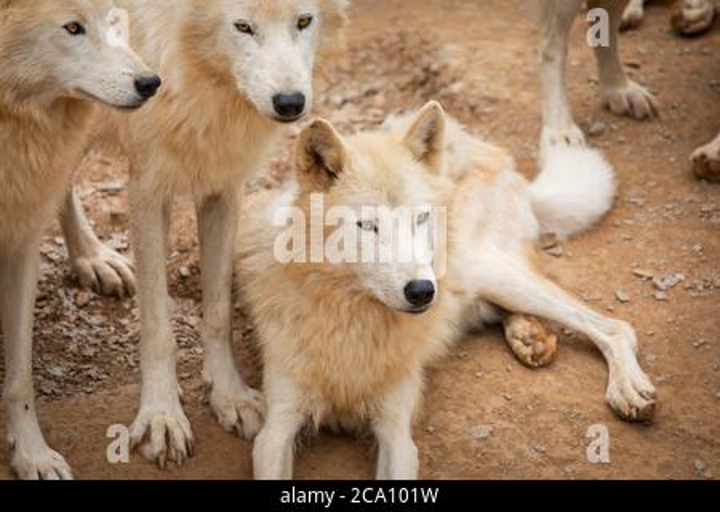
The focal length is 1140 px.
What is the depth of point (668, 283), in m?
5.906
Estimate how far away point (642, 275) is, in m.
5.977
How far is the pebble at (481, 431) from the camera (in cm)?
498.0
